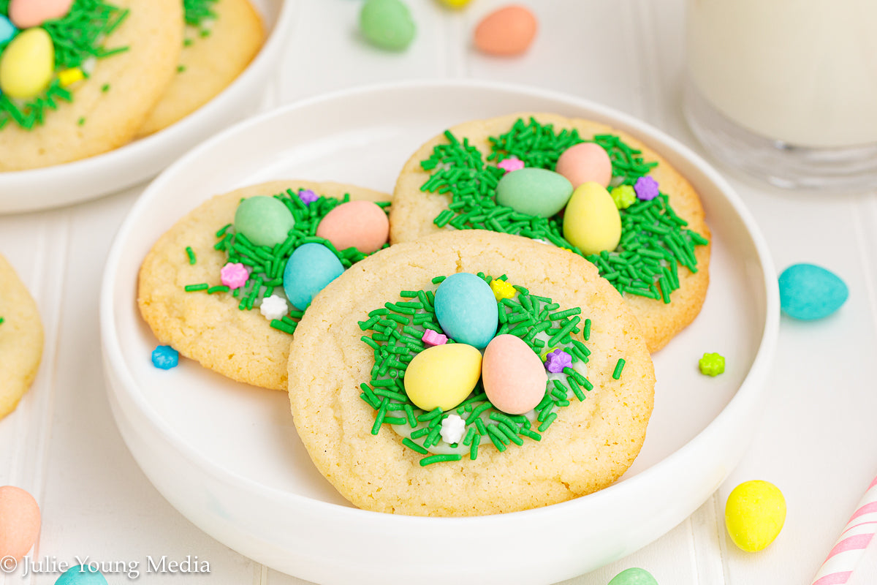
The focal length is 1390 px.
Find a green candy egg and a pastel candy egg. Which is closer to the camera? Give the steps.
Green candy egg: at (534, 191), depth ≈ 36.2 cm
Pastel candy egg: at (443, 375), depth ≈ 31.1 cm
Comparison: 31.1 < 36.2
Closer: pastel candy egg
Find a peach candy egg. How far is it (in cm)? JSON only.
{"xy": [513, 374], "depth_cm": 31.0}
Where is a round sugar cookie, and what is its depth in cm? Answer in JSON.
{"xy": [492, 473], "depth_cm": 31.3}
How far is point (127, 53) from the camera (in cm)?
40.9
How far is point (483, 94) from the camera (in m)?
0.418
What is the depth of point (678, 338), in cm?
36.7
